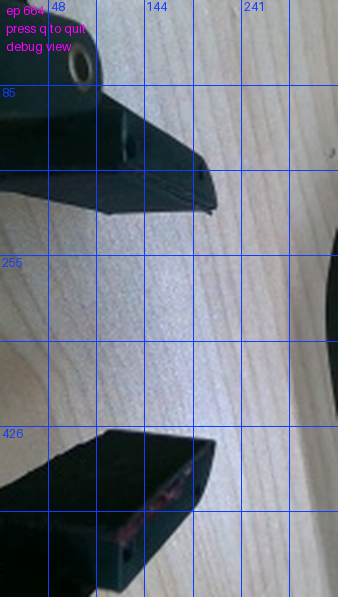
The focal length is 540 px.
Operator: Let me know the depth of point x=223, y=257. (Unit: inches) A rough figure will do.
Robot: 5
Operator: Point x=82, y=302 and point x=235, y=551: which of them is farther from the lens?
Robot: point x=235, y=551
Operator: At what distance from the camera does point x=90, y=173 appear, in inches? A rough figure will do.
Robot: 3
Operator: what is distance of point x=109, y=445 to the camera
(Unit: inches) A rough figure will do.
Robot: 4
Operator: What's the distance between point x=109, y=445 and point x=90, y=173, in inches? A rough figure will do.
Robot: 2
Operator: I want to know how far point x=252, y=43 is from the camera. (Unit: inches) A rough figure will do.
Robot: 5
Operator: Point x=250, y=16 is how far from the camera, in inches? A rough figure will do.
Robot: 5
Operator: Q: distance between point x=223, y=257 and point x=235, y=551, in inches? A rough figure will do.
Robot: 3
